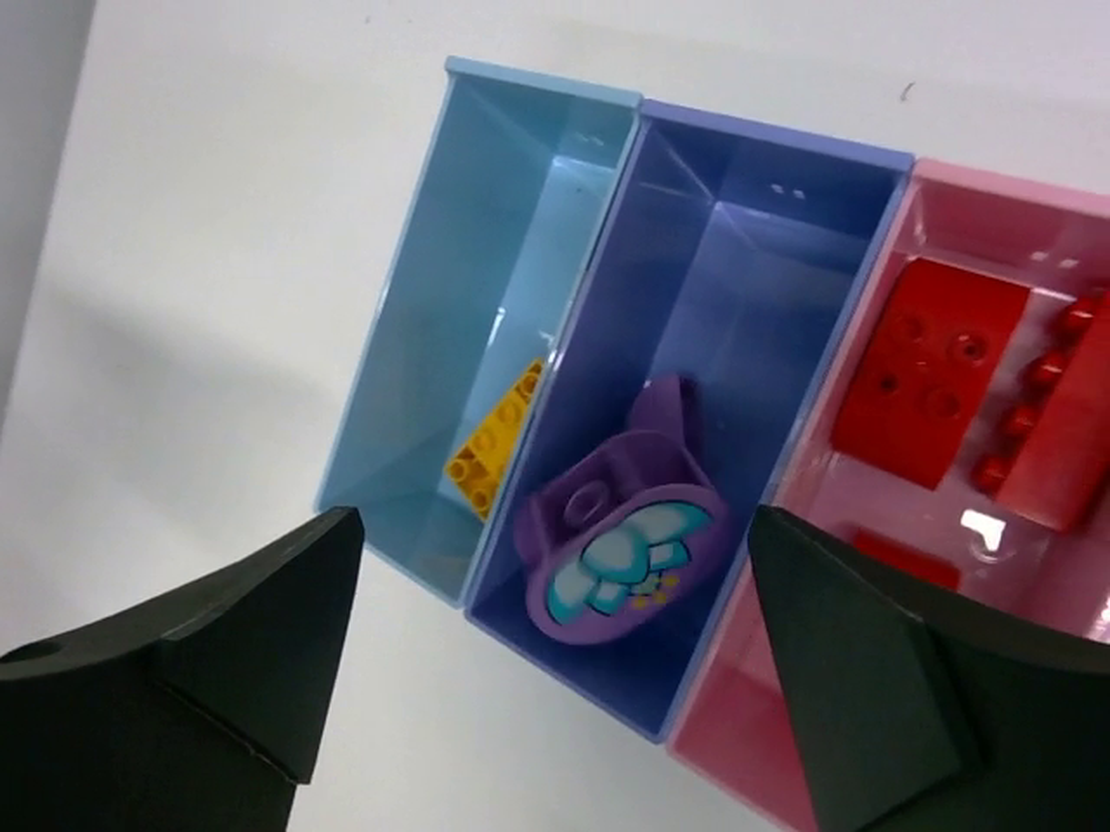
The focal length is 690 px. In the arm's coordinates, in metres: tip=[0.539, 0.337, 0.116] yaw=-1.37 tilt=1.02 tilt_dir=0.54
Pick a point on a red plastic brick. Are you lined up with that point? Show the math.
Red plastic brick: at (949, 319)
Going straight down, the gripper lands at: (658, 510)
Gap right in the picture ≈ 0.080 m
Gap up in the picture ≈ 0.052 m
Picture right, in the arm's axes = (cos(yaw), sin(yaw)) = (cos(-1.37), sin(-1.37)) = (0.199, -0.980)
Picture up, in the arm's axes = (-sin(yaw), cos(yaw)) = (0.980, 0.199)
Move = gap right × picture right + gap up × picture up = 0.080 × (0.199, -0.980) + 0.052 × (0.980, 0.199) = (0.067, -0.068) m
New position = tip + move = (0.539, 0.337) + (0.067, -0.068) = (0.606, 0.269) m
Distance to move = √(0.067² + (-0.068)²) = 0.095 m
Lined up (within 0.02 m)? 0.095 ≥ 0.02, so no
